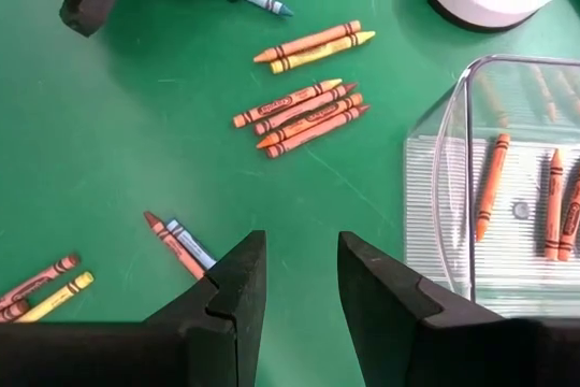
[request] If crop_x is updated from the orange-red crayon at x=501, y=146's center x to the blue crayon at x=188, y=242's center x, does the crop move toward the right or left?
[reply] left
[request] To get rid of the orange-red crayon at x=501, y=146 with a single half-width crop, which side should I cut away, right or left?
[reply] right
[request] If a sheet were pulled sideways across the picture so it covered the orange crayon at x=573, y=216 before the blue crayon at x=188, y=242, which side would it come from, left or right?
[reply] right
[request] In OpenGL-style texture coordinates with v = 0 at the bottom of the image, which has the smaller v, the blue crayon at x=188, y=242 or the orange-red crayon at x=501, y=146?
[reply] the blue crayon
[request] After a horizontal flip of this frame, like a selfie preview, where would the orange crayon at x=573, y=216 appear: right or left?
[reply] left
